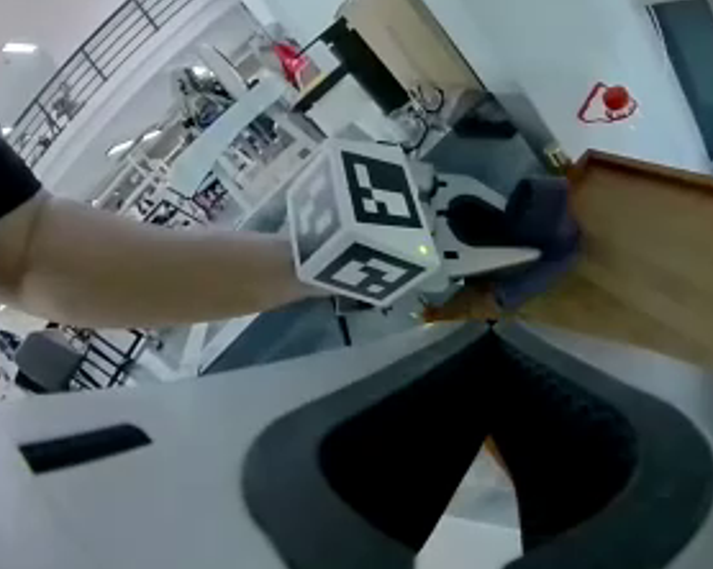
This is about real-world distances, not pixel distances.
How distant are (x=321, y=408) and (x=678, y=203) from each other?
35.4cm

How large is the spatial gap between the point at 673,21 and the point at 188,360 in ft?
2.66

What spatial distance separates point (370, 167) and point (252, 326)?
272 mm

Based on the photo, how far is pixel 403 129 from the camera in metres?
0.47

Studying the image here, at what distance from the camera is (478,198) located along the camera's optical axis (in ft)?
1.01

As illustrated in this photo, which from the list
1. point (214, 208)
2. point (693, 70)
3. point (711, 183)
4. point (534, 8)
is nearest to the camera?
point (711, 183)

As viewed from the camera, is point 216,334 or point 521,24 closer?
point 521,24

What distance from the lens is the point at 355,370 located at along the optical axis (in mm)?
95

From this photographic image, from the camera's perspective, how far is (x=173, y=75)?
75.36 inches

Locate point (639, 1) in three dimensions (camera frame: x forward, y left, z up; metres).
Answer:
(0.304, -0.343, 0.343)

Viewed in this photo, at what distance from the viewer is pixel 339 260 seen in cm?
23.7

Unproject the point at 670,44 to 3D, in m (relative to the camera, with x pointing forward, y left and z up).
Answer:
(0.349, -0.434, 0.318)

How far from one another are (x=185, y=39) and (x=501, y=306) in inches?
256.65

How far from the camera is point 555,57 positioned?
35.8cm

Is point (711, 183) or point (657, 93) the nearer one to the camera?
point (711, 183)

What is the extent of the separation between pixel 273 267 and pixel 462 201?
152 mm

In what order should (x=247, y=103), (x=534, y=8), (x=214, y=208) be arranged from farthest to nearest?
(x=214, y=208)
(x=247, y=103)
(x=534, y=8)

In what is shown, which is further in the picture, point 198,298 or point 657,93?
point 657,93

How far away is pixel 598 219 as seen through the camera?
337mm

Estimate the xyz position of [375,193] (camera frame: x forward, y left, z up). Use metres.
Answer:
(0.235, -0.010, 0.054)

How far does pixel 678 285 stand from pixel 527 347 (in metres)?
0.26

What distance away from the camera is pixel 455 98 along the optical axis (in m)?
0.42

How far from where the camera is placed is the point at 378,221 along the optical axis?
0.742ft
